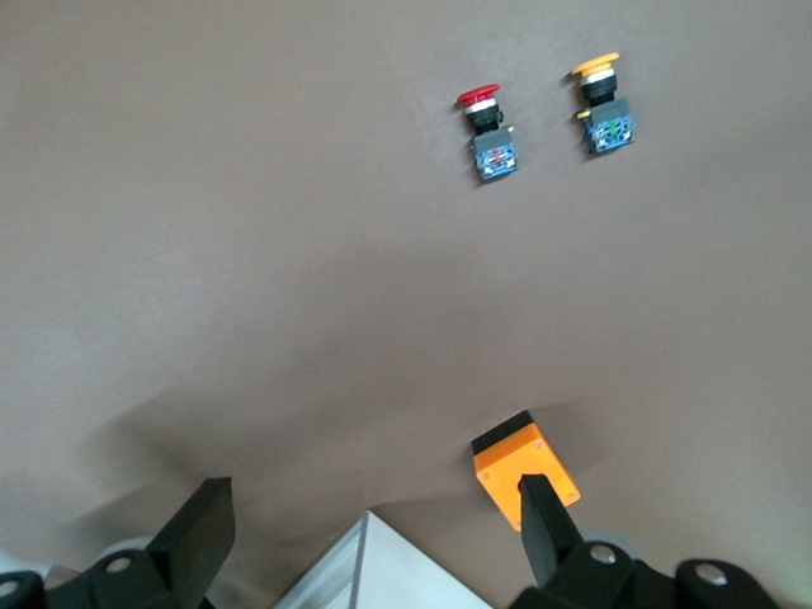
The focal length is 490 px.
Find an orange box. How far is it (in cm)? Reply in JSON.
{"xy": [514, 449], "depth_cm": 46.3}
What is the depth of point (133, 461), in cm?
54.6
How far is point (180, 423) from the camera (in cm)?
53.3
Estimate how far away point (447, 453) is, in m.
0.53
